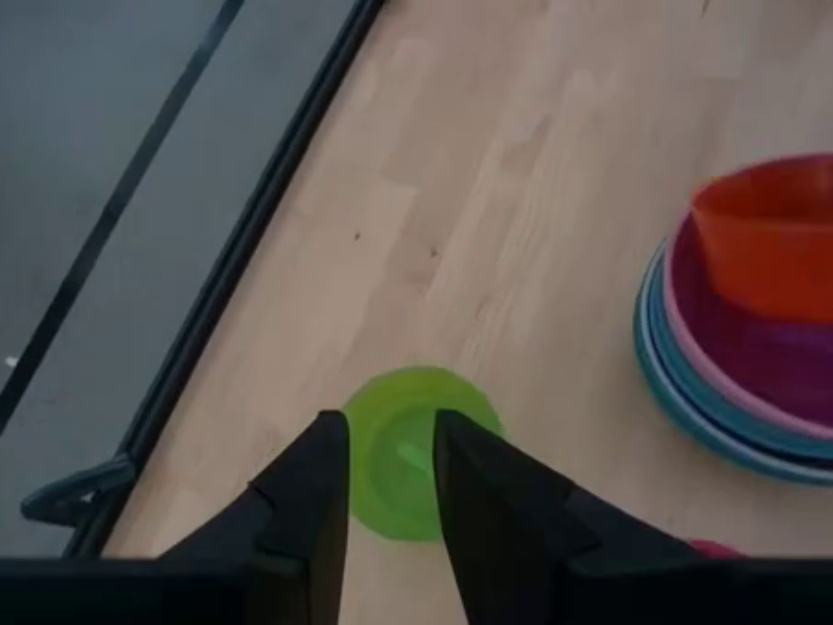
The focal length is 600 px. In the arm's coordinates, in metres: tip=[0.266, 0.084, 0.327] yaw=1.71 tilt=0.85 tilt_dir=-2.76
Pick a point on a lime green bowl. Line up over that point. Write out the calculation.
Lime green bowl: pixel (416, 447)
Going straight down, the gripper lands at: (494, 579)
Gap right in the picture: about -0.046 m
Gap up in the picture: about 0.093 m
Picture right, in the arm's axes = (cos(yaw), sin(yaw)) = (cos(1.71), sin(1.71)) = (-0.139, 0.990)
Picture up, in the arm's axes = (-sin(yaw), cos(yaw)) = (-0.990, -0.139)
Move = gap right * picture right + gap up * picture up = -0.046 * (-0.139, 0.990) + 0.093 * (-0.990, -0.139) = (-0.086, -0.058) m
Goal = tip + move = (0.266, 0.084) + (-0.086, -0.058) = (0.180, 0.026) m
Length of the move = sqrt((-0.086)^2 + (-0.058)^2) = 0.104 m
Already lined up (within 0.02 m)? 0.104 >= 0.02, so no
